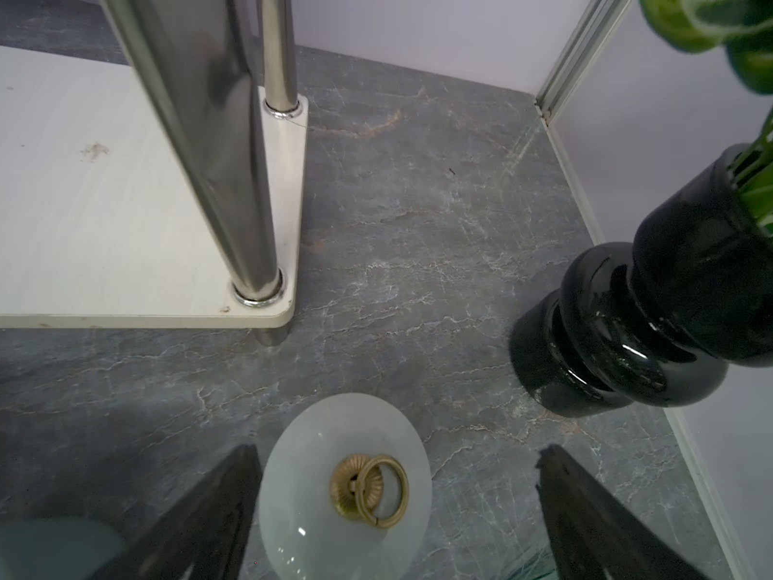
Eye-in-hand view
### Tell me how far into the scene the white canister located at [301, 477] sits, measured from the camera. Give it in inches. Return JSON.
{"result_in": 6}

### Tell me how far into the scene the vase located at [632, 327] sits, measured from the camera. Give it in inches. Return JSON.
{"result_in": 8}

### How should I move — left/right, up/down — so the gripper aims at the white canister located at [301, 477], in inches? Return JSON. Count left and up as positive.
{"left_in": 2, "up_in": -2}

